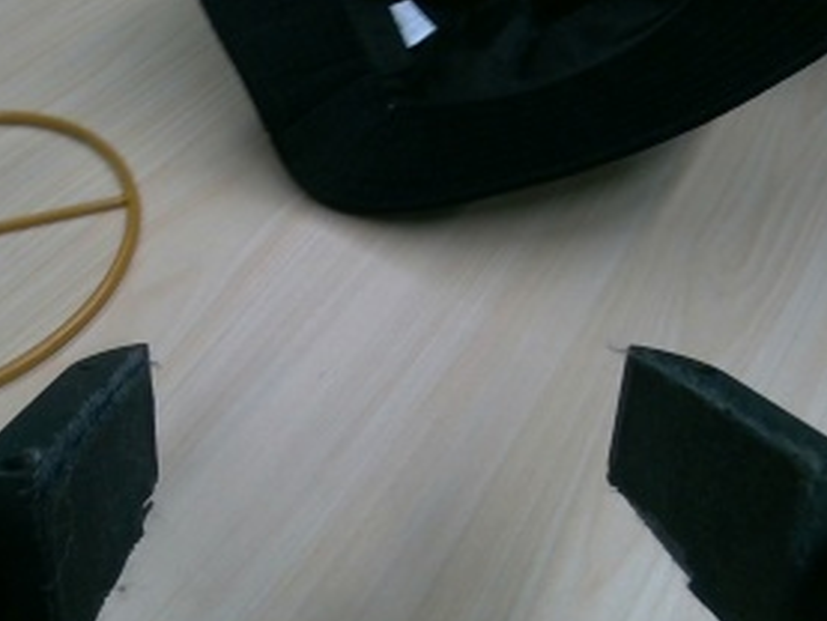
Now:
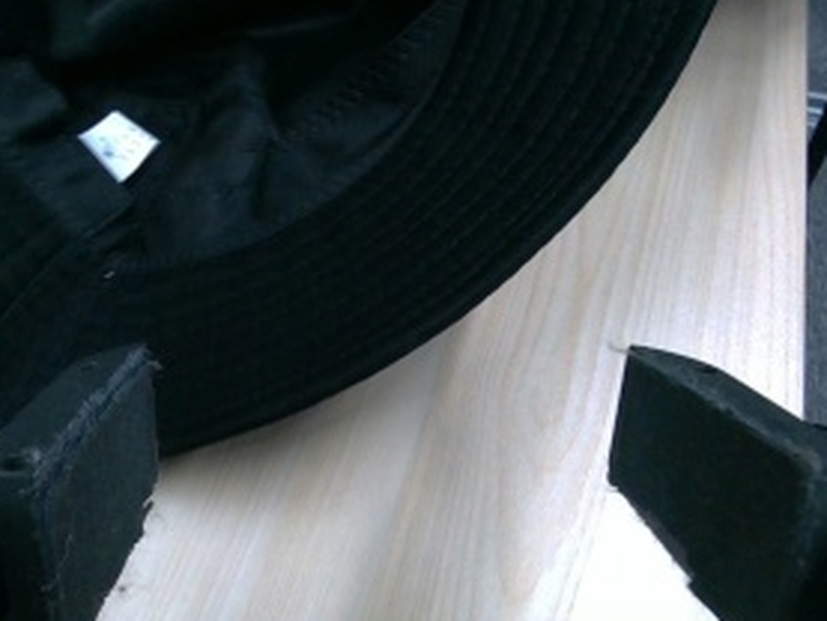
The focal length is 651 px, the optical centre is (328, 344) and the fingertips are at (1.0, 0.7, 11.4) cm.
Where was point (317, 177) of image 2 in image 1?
[581, 52]
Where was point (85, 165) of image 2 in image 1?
[388, 26]
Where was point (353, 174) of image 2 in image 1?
[614, 51]
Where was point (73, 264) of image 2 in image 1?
[369, 89]
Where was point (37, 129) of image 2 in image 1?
out of view
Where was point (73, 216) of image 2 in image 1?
[376, 55]
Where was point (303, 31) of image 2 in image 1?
out of view
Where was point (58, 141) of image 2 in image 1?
[376, 2]
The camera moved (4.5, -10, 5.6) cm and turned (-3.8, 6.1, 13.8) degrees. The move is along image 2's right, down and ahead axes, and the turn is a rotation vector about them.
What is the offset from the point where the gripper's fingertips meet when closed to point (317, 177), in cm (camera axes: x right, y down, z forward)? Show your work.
Match in image 1: (581, 52)
Lens distortion: small
With the camera's turn undone = (581, 52) rotated by (3.8, -6.1, -13.8) degrees = (431, -36)
Shift in y = -36 - 177 = -213 px
Pixels from centre = -36 - 344 = -380 px
Depth = (focal length * move down - pixels from centre * move ahead) / shift = (651 * (-10) - (-380) * 5.6) / (-213) = (-6510 - (-2128)) / (-213) = -4382 / (-213) = 20.6 cm
Right of the camera = (x - centre x) * depth / focal length = (317 - 328) * 20.6 / 651 = -0.3 cm
Down from the camera = (y - centre y) * depth / focal length = (177 - 344) * 20.6 / 651 = -5.3 cm
Offset = (right, down, depth) - fingertips = (-0.3, -5.3, 20.6) - (1.0, 0.7, 11.4) = (-1.3, -6.0, 9.2) cm
Would closing now pinch that exact spot? no
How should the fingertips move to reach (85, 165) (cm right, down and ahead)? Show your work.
Match in image 1: (388, 26)
Lens distortion: small
With the camera's turn undone = (388, 26) rotated by (3.8, -6.1, -13.8) degrees = (234, -27)
Shift in y = -27 - 165 = -192 px
Pixels from centre = -27 - 344 = -371 px
Depth = (focal length * move down - pixels from centre * move ahead) / shift = (651 * (-10) - (-371) * 5.6) / (-192) = (-6510 - (-2077.6)) / (-192) = -4432.4 / (-192) = 23.1 cm
Right of the camera = (x - centre x) * depth / focal length = (85 - 328) * 23.1 / 651 = -8.6 cm
Down from the camera = (y - centre y) * depth / focal length = (165 - 344) * 23.1 / 651 = -6.4 cm
Offset = (right, down, depth) - fingertips = (-8.6, -6.4, 23.1) - (1.0, 0.7, 11.4) = (-9.6, -7.1, 11.7) cm
Would closing now pinch that exact spot? no
